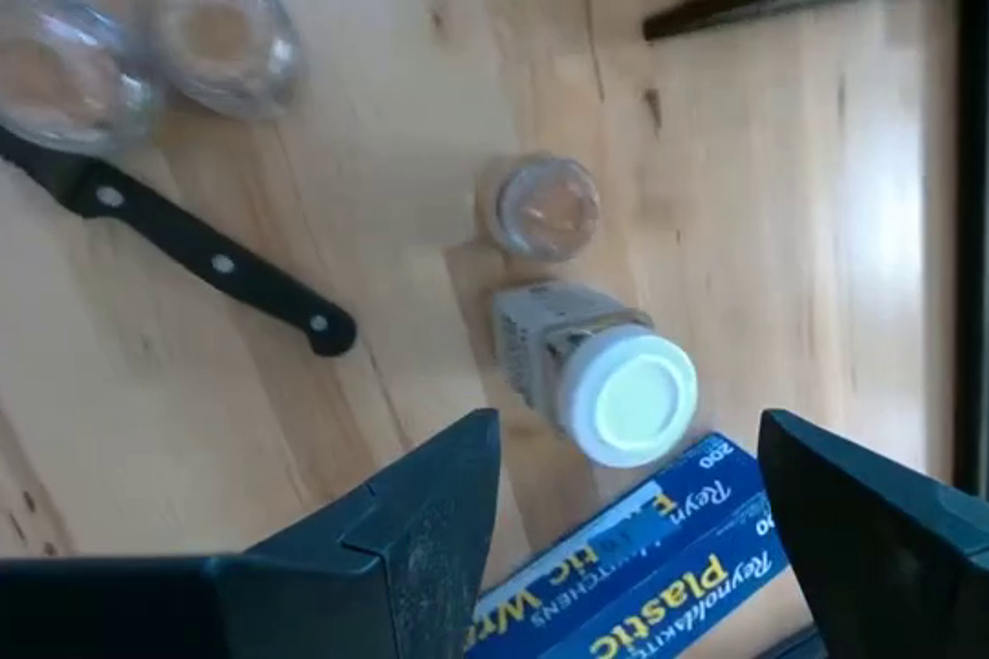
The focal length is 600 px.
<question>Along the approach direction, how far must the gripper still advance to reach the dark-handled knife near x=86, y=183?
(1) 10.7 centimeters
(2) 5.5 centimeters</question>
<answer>(1)</answer>
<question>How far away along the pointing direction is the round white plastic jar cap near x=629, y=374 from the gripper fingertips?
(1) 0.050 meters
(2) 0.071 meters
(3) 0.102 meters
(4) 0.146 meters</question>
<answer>(2)</answer>
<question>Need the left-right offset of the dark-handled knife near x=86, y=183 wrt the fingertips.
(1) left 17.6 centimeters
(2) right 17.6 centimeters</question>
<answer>(1)</answer>
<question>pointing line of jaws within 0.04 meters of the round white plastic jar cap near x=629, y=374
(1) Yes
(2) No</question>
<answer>(1)</answer>
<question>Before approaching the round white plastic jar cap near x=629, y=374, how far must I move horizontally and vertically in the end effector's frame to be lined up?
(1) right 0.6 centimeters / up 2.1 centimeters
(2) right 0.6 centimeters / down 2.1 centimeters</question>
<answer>(2)</answer>
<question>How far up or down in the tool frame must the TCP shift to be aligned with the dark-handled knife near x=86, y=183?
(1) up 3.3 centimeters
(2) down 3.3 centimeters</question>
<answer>(1)</answer>
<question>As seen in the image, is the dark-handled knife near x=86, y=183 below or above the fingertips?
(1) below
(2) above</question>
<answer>(2)</answer>
